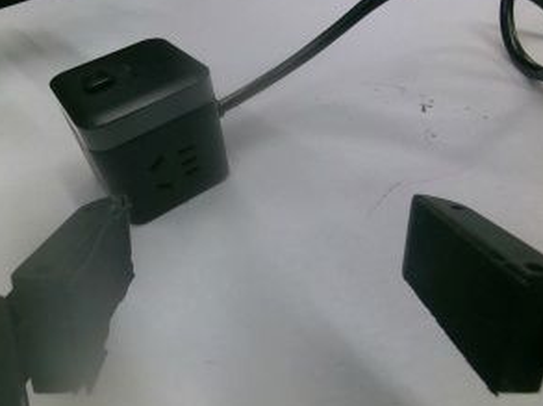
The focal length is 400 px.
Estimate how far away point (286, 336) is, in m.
0.14
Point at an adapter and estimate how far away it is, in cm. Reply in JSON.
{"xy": [136, 97], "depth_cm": 15.8}
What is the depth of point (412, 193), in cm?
17.9
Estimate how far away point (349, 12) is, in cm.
19.2
